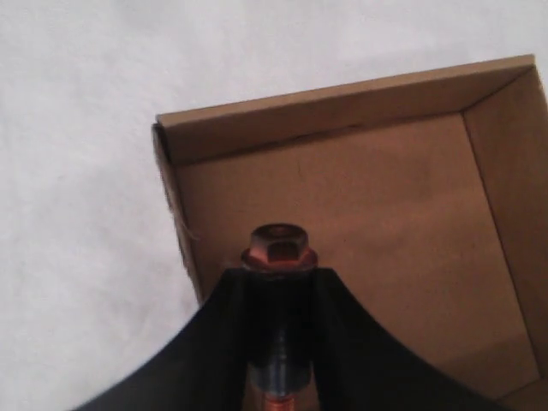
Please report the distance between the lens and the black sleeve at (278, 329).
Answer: 4.0 inches.
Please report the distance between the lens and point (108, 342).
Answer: 6.7 inches.
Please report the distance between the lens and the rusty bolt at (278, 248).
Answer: 4.1 inches.
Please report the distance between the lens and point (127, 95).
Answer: 7.4 inches.
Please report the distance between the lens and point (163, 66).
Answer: 7.6 inches.
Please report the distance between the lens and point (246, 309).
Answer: 4.0 inches.
